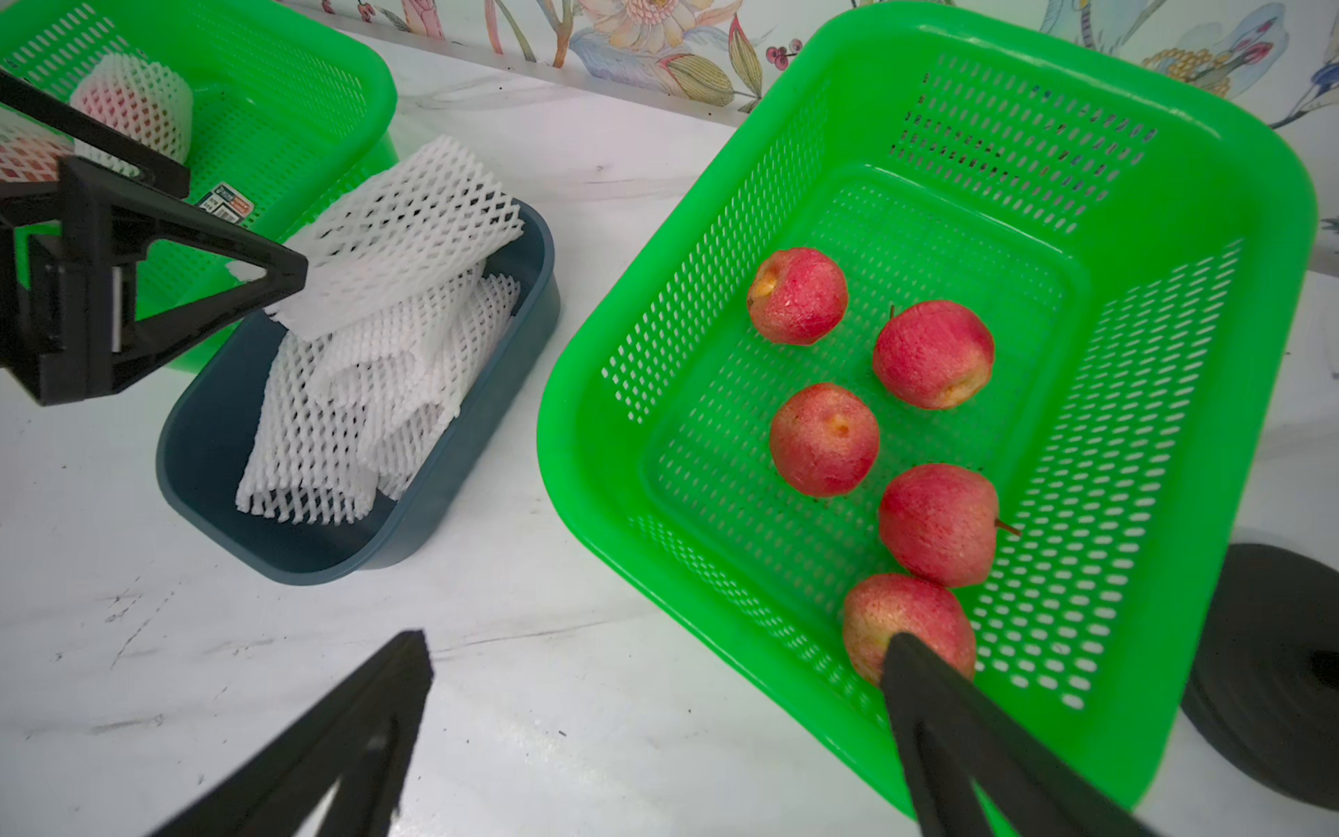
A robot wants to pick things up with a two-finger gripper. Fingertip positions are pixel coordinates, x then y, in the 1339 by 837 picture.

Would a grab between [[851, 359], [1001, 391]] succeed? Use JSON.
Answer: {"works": true}

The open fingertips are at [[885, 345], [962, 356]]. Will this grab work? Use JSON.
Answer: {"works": false, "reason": "too_narrow"}

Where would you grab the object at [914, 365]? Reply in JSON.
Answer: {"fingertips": [[869, 317], [983, 415]]}

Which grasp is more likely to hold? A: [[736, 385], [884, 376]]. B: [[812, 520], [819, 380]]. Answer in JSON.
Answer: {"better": "B", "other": "slips"}

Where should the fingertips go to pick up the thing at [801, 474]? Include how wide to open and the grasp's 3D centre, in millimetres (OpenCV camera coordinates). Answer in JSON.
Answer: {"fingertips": [[740, 446], [896, 444]], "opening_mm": 90, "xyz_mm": [96, 24, 275]}

